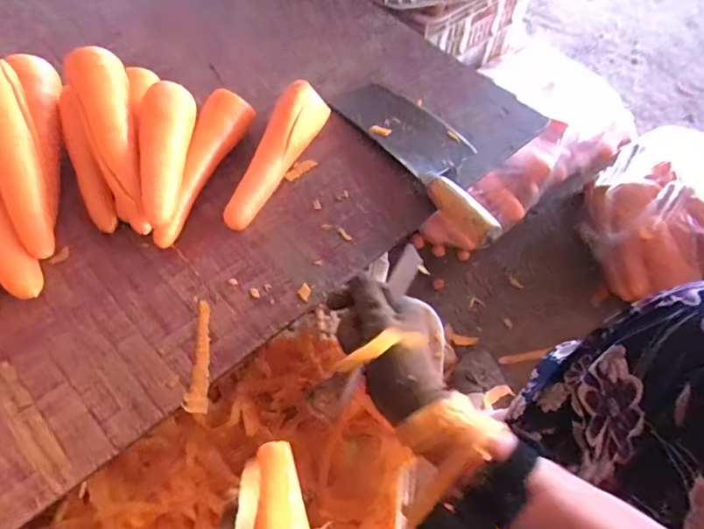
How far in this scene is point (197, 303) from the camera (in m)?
0.47

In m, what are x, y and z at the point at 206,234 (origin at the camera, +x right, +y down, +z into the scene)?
(-0.147, -0.030, 0.508)

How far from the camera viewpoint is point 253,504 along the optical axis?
33.0 centimetres

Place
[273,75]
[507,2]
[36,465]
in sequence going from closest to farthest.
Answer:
[36,465]
[273,75]
[507,2]

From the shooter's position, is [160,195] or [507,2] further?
[507,2]

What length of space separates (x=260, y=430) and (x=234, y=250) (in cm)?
23.9

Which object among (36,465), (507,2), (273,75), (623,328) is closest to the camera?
(36,465)

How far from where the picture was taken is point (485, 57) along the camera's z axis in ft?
3.41

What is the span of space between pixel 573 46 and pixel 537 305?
0.72m

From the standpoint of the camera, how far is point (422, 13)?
2.676 feet

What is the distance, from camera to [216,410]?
603mm

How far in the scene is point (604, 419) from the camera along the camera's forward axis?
434 mm

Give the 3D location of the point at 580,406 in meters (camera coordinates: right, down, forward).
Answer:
(0.214, 0.133, 0.470)

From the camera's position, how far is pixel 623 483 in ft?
1.28

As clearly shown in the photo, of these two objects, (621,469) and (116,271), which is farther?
(116,271)

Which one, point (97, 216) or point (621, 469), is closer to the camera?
point (621, 469)

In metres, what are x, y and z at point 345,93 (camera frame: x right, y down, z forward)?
(-0.008, -0.211, 0.619)

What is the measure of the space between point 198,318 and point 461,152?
0.34m

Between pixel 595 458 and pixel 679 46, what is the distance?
4.093ft

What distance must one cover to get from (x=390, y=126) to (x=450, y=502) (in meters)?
0.40

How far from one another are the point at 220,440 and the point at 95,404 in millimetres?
210

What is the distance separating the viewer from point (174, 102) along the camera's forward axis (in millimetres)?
504

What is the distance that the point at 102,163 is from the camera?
47.8 cm
